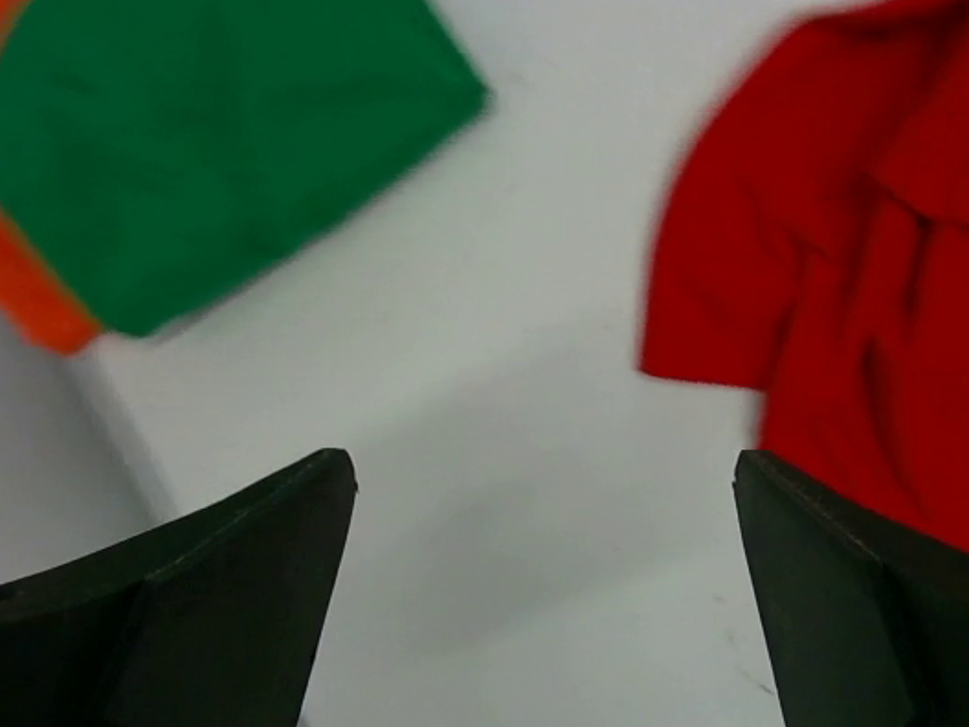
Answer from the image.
Say the orange shirt seen at (24,285) is blown rightward. Does it drift toward the edge or the middle of the image?
the middle
Is the orange shirt seen at (24,285)'s pixel x-coordinate greater than half the image width?
no
